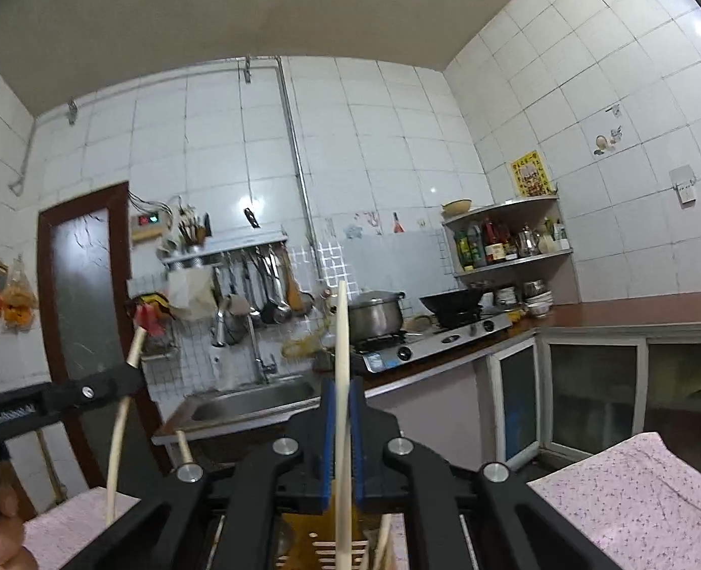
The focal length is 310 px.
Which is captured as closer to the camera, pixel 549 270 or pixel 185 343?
pixel 185 343

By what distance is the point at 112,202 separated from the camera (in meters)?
1.22

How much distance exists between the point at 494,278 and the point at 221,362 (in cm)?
158.1

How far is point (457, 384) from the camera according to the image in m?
1.10

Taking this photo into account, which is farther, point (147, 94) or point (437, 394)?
point (147, 94)

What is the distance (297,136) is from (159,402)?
156.6cm

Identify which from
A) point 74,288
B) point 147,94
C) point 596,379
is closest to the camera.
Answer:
point 596,379

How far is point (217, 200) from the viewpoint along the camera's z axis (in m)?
1.40

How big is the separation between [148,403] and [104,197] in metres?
1.08

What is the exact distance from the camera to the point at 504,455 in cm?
108.0

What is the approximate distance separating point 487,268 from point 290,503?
1.72 metres

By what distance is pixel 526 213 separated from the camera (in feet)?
5.31

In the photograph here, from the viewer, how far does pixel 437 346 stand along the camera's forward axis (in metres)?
1.09

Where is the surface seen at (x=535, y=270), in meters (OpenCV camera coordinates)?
(1.165, -0.105, 1.707)

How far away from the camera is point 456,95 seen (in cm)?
202.5

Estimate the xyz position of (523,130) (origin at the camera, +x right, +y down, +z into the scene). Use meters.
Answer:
(1.104, -0.999, 1.573)

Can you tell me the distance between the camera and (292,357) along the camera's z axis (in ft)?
4.50
